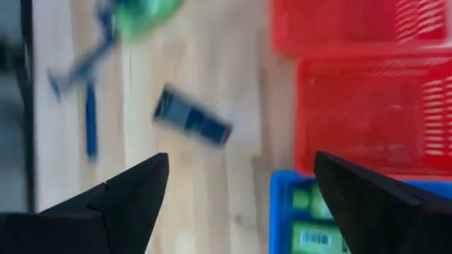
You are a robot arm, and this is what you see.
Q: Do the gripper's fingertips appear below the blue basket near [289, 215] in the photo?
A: No.
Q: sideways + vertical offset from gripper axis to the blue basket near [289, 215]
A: In the end effector's frame, pointing the fingers straight at the blue basket near [289, 215] calls for a shift of 6.3 centimetres right and 13.1 centimetres down.
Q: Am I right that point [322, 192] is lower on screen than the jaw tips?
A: Yes.
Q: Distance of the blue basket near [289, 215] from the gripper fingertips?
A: The distance separating the blue basket near [289, 215] from the fingertips is 18.3 centimetres.
